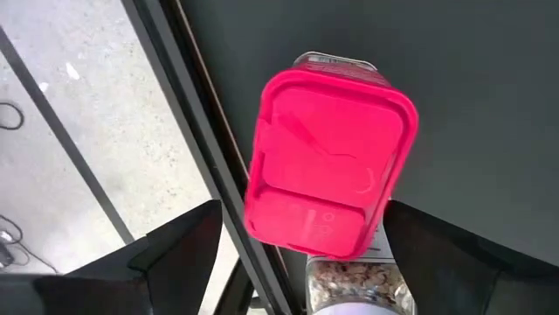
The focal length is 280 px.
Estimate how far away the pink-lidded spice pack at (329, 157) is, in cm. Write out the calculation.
True size ≈ 4.4 cm
Edges: (253, 142), (400, 171)
Size in the image = √((400 - 253)² + (171 - 142)²) = 150 px
Depth = focal length · true size / size in the image = 280 · 4.4 / 150 = 8.2 cm
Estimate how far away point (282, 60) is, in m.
0.155
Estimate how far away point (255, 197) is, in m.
0.093
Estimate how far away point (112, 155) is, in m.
1.213
